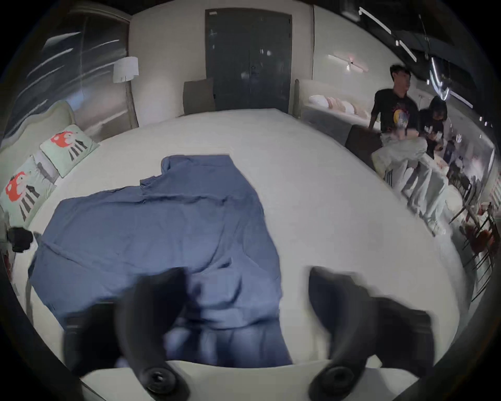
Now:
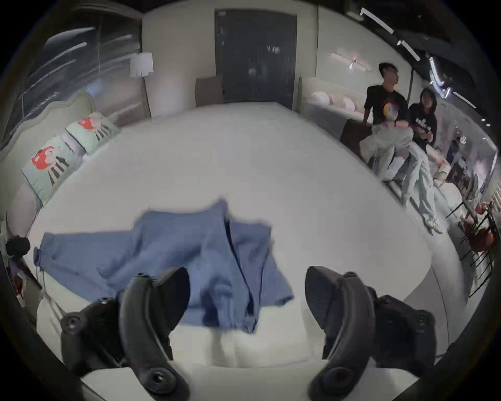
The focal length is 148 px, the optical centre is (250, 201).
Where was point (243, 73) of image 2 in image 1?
[236, 77]
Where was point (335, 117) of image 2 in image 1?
[337, 122]
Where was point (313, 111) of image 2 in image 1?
[312, 115]
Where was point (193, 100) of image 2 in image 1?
[181, 106]
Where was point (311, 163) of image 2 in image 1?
[363, 227]
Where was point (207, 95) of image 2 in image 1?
[197, 100]
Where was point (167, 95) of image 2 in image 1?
[154, 101]
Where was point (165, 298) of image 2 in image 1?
on the gripper
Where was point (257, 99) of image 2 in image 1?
[251, 104]
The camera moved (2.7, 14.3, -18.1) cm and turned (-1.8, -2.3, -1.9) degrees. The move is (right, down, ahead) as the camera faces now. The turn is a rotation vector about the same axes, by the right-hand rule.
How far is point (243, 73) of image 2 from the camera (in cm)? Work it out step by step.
Same point in image 1: (236, 77)
Lens distortion: too large to triangulate
Depth: about 199.5 cm
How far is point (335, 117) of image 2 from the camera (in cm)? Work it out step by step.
Same point in image 1: (337, 122)
Lens distortion: too large to triangulate
Depth: about 150.5 cm
